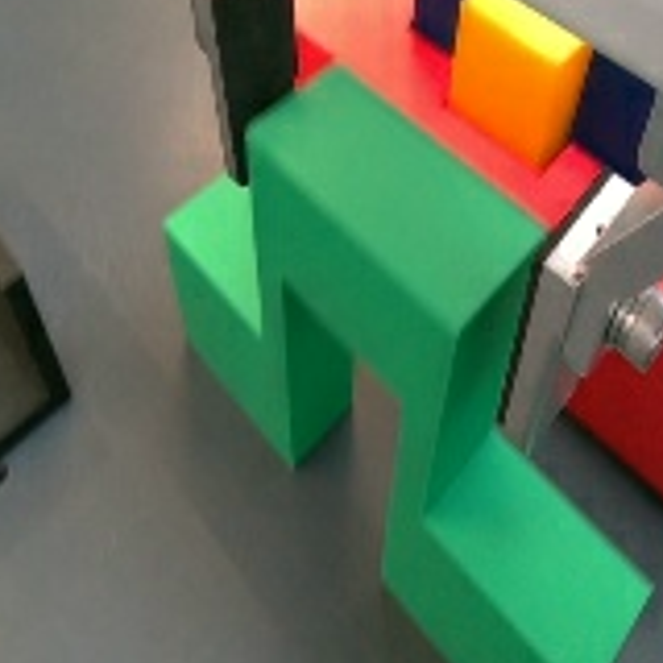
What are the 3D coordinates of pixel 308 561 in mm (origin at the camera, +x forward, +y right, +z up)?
(202, -7, -55)

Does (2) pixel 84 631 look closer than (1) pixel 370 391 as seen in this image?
Yes

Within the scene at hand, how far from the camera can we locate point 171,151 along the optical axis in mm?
296

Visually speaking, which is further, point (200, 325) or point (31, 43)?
point (31, 43)

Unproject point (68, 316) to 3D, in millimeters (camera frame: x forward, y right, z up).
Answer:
(250, -100, 4)

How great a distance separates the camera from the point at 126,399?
0.759 feet

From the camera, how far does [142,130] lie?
303 mm

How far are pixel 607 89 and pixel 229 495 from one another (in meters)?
0.154

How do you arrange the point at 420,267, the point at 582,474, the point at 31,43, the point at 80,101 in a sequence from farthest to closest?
1. the point at 31,43
2. the point at 80,101
3. the point at 582,474
4. the point at 420,267

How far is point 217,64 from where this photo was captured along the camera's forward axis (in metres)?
0.160

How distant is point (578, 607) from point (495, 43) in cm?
13.0

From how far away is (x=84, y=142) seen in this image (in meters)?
0.298

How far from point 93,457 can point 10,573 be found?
0.122 ft

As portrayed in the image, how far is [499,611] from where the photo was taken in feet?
0.492

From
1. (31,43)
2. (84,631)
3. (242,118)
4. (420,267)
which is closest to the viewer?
(420,267)

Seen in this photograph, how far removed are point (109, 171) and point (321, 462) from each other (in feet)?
0.474

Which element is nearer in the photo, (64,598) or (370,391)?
(64,598)

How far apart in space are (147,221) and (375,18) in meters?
0.110

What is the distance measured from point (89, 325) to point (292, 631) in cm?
12.0

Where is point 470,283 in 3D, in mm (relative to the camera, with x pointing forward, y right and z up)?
(124, 27, 7)

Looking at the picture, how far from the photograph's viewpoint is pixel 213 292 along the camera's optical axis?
20.3cm

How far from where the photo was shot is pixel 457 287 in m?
0.124

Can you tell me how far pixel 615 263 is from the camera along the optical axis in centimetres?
10.1
